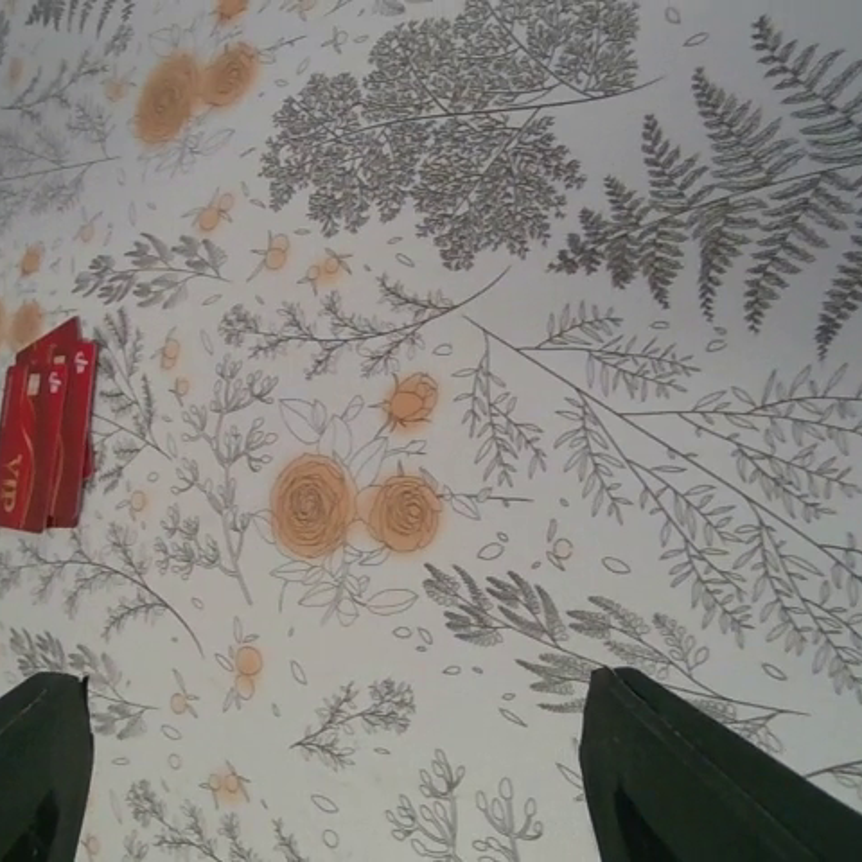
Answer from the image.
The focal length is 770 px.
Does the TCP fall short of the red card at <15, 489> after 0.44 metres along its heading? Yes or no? No
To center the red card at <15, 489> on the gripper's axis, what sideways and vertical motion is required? 0.17 metres to the left; 0.12 metres down
